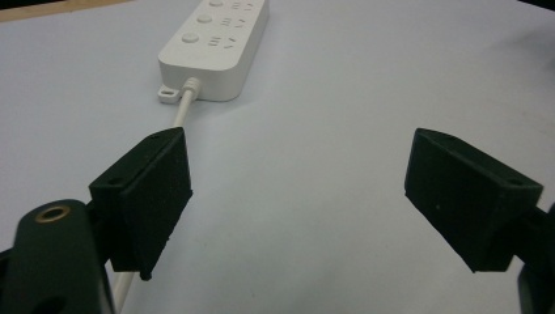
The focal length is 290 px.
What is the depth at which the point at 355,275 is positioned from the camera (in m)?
0.155

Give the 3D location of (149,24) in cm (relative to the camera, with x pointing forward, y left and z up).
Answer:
(33.8, 15.3, 15.9)

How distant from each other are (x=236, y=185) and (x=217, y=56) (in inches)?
4.51

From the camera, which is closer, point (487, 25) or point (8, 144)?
point (8, 144)

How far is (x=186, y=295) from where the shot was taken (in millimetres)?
144

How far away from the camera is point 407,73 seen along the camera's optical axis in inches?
11.84

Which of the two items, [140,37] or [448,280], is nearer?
[448,280]

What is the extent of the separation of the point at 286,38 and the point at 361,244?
26.2cm

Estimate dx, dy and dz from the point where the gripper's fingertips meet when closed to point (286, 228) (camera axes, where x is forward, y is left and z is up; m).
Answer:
(0.060, 0.005, -0.041)

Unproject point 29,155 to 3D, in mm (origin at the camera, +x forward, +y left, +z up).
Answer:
(199, 175, 2)

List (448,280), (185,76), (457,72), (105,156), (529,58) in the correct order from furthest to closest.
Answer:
(529,58) → (457,72) → (185,76) → (105,156) → (448,280)

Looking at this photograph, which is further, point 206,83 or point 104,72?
point 104,72

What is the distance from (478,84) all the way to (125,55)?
367 millimetres

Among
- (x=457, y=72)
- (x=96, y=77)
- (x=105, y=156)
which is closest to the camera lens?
(x=105, y=156)

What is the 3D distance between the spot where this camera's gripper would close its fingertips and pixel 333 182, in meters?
0.092

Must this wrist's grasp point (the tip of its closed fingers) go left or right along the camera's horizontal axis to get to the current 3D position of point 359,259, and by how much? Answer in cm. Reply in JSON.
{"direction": "right", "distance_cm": 3.6}

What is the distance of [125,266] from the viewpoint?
74 mm

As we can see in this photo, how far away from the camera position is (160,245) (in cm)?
8.2

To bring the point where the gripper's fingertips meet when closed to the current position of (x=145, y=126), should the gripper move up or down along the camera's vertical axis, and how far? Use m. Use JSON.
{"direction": "up", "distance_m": 0.026}

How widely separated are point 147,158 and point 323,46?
0.973ft

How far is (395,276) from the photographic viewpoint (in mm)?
155

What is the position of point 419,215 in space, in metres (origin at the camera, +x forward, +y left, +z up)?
(0.183, -0.092, -0.037)

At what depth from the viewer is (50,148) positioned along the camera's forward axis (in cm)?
20.3

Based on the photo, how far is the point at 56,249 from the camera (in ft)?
0.185

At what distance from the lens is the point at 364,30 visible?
1.201ft

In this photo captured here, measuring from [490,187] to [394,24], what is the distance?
15.12 inches

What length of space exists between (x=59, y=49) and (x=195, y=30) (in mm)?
152
